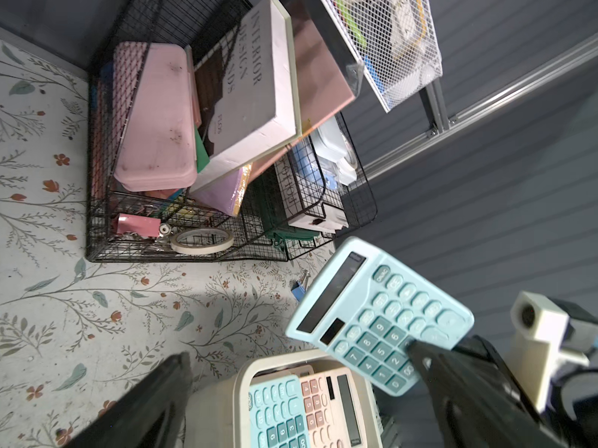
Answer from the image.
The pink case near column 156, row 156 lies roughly 0.303 m from the fingertips.
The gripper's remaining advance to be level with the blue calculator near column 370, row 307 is 0.108 m.
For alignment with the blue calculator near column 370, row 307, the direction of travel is right.
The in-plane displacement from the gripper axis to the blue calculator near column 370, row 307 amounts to 0.058 m to the right and 0.077 m down.
